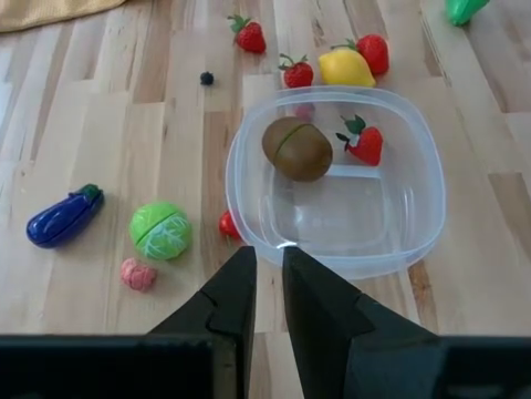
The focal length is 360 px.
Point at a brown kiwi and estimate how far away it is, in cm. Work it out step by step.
Pixel: (298, 150)
Edges: (271, 124), (322, 175)
Size in the image = sqrt((322 - 271)**2 + (175 - 124)**2) = 72 px
True size ~ 6.8 cm
Depth = focal length * true size / size in the image = 360 * 6.8 / 72 = 34.0 cm
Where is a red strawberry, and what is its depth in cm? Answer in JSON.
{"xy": [363, 141], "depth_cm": 32.8}
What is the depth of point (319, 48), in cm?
41.5
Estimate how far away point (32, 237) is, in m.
0.31
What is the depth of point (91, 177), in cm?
35.8
